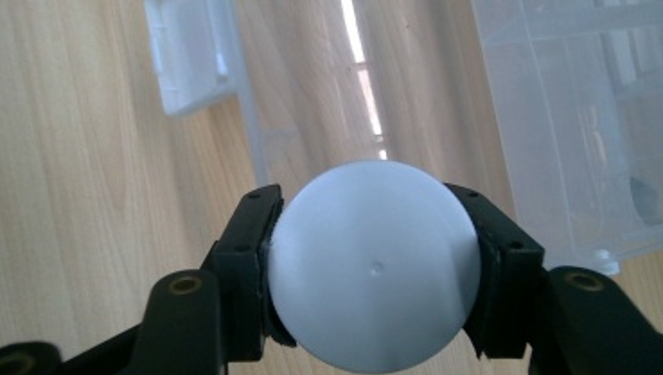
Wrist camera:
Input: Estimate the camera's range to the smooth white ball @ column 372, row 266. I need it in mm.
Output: 77
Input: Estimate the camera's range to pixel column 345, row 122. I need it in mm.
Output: 286
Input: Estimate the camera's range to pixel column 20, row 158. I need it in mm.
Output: 239
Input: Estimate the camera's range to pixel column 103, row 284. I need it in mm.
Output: 243
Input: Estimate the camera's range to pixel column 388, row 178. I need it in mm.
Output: 80
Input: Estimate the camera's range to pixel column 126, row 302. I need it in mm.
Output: 246
